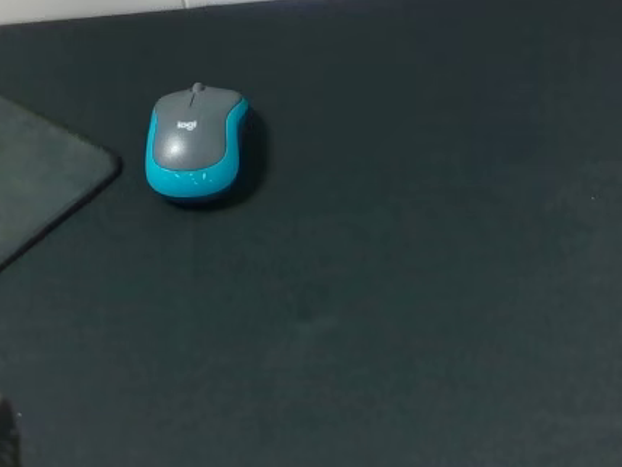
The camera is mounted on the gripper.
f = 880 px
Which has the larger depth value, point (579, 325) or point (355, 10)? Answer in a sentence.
Comparing point (579, 325) with point (355, 10), the object at greater depth is point (355, 10).

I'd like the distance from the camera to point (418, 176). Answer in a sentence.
Looking through the camera, point (418, 176) is about 50.9 cm away.

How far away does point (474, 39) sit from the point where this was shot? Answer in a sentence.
The camera is separated from point (474, 39) by 59.5 cm.

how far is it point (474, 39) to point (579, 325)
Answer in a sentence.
Measured in 3D, the distance from point (474, 39) to point (579, 325) is 24.2 cm.

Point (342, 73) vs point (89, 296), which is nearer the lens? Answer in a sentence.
Of point (342, 73) and point (89, 296), nearest the camera position is point (89, 296).

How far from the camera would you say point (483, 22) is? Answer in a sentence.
The camera sees point (483, 22) at a depth of 60.7 cm.

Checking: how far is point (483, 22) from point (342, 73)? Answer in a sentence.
In the real scene, point (483, 22) and point (342, 73) are separated by 10.8 cm, point to point.

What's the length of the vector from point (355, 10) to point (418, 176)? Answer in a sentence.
Point (355, 10) and point (418, 176) are 17.6 cm apart.

